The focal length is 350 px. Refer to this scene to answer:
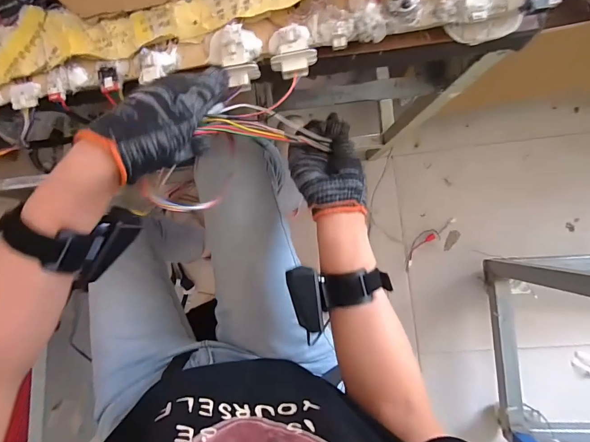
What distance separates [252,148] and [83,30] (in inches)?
9.30

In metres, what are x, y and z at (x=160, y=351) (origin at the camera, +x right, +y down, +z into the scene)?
(-0.201, 0.191, 0.504)

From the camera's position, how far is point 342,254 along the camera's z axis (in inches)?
15.13

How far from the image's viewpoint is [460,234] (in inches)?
43.52

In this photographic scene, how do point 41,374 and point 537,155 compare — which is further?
point 537,155

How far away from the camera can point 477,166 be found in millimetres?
1121

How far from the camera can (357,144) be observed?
0.889m

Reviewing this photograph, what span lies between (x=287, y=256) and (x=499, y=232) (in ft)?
2.853

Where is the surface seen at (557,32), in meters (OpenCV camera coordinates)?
(0.705, -0.517, 0.991)

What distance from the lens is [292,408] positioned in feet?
1.078

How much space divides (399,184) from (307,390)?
0.859 metres

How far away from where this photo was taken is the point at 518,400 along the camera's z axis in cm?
94.3

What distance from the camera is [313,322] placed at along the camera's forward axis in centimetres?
38.5

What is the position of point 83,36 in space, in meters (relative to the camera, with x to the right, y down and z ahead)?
(-0.224, -0.195, 0.335)

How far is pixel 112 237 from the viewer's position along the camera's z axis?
0.290 m

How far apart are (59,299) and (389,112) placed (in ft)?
2.661

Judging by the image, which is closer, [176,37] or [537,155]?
[176,37]

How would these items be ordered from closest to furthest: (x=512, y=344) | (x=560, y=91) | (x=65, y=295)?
(x=65, y=295) → (x=512, y=344) → (x=560, y=91)

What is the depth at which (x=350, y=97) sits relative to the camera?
513mm

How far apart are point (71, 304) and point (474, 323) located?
1.094 metres

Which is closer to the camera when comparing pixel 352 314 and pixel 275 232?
pixel 352 314

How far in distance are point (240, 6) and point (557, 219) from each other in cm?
117.4

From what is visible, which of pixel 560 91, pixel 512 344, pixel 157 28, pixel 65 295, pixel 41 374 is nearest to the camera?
pixel 65 295
